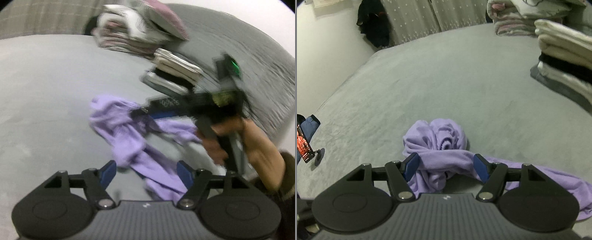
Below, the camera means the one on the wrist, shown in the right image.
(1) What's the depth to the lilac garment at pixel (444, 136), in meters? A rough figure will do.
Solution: About 0.17 m.
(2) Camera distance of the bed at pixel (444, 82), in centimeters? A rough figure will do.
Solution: About 39 cm.
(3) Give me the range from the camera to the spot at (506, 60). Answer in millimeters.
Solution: About 405 mm.
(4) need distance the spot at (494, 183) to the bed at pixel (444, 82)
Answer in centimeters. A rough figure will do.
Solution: About 36 cm.
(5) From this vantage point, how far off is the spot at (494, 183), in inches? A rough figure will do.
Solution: About 3 in.
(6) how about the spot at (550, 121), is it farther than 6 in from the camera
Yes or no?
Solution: Yes.
